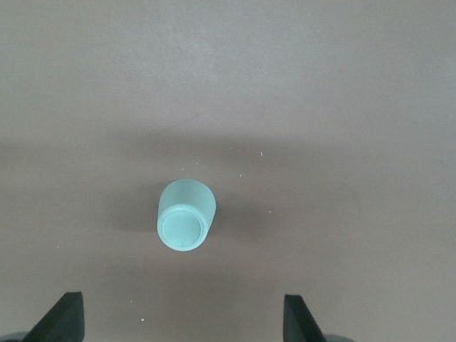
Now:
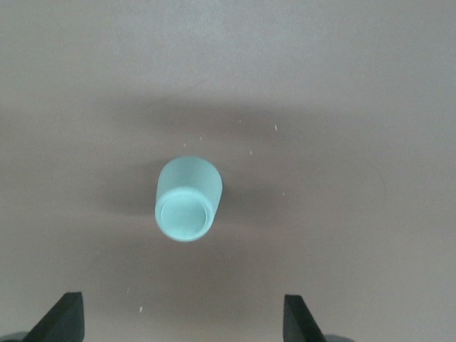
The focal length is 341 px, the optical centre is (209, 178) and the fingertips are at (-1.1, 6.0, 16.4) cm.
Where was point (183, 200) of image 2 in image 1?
[181, 215]
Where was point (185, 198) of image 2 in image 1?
[183, 213]
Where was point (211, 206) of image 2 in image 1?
[205, 220]
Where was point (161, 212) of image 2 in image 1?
[162, 225]
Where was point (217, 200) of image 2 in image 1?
[211, 216]
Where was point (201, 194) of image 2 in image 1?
[197, 210]
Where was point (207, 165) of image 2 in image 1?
[203, 186]
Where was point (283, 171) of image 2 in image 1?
[269, 192]
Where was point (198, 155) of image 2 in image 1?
[194, 177]
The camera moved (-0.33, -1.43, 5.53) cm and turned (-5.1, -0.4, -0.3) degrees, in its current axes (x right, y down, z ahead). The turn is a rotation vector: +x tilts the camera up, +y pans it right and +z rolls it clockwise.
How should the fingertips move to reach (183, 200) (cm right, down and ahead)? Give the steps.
Same point in image 1: (181, 215)
Lens distortion: small
Corrected for the turn = (181, 215) rotated by (5.1, 0.4, 0.3) degrees = (183, 184)
Shift in y = 184 - 200 = -16 px
Pixels from centre = 184 - 178 = 6 px
Depth = (focal length × move down - pixels from centre × move ahead) / shift = (341 × (-1.43) - 6 × 5.53) / (-16) = (-487.63 - 33.18) / (-16) = -520.81 / (-16) = 32.6 cm
Right of the camera = (x - centre x) × depth / focal length = (183 - 209) × 32.6 / 341 = -2.5 cm
Down from the camera = (y - centre y) × depth / focal length = (200 - 178) × 32.6 / 341 = 2.1 cm
Offset = (right, down, depth) - fingertips = (-2.5, 2.1, 32.6) - (-1.1, 6.0, 16.4) = (-1.4, -3.9, 16.2) cm
Between the fingers? no
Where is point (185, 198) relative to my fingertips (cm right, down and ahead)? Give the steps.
Same point in image 1: (183, 213)
Lens distortion: small
Corrected for the turn = (183, 213) rotated by (5.1, 0.4, 0.3) degrees = (185, 182)
Shift in y = 182 - 198 = -16 px
Pixels from centre = 182 - 178 = 4 px
Depth = (focal length × move down - pixels from centre × move ahead) / shift = (341 × (-1.43) - 4 × 5.53) / (-16) = (-487.63 - 22.12) / (-16) = -509.75 / (-16) = 31.9 cm
Right of the camera = (x - centre x) × depth / focal length = (185 - 209) × 31.9 / 341 = -2.2 cm
Down from the camera = (y - centre y) × depth / focal length = (198 - 178) × 31.9 / 341 = 1.9 cm
Offset = (right, down, depth) - fingertips = (-2.2, 1.9, 31.9) - (-1.1, 6.0, 16.4) = (-1.1, -4.1, 15.5) cm
Between the fingers? no
